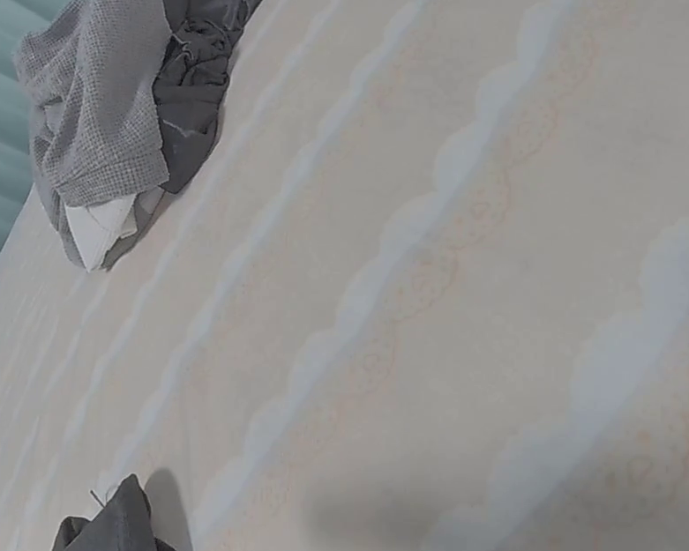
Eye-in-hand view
The distance from the camera to point (228, 153) is 26.5 cm.
The distance from the camera to point (604, 349) is 10.0 cm.
The distance from the camera to point (11, 130) is 119.9 cm.
The distance from the camera to point (357, 411) is 13.3 cm.
